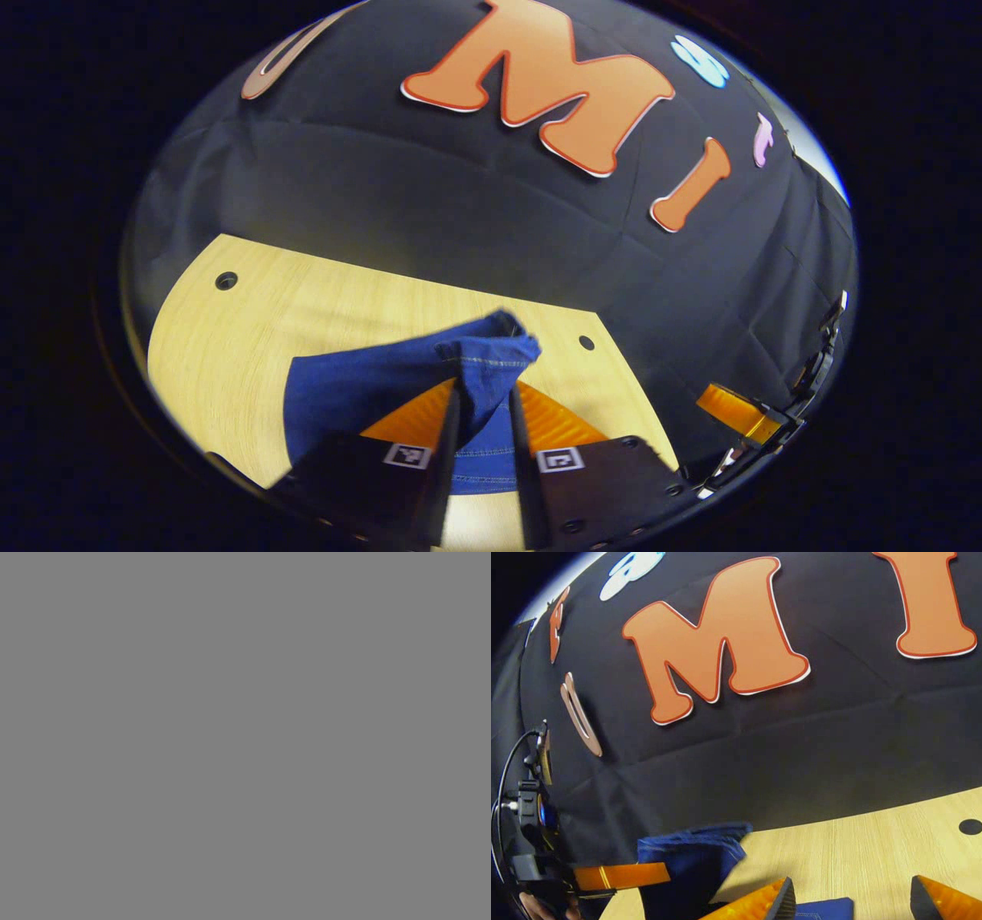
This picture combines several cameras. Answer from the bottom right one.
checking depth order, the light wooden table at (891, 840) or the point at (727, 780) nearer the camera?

The light wooden table at (891, 840)

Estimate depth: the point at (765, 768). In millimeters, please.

559 millimeters

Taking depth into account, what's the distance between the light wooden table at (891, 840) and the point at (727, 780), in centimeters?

39.4 centimeters

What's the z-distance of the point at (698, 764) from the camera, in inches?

24.5 inches

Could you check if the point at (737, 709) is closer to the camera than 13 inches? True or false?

False

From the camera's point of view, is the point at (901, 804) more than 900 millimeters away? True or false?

False

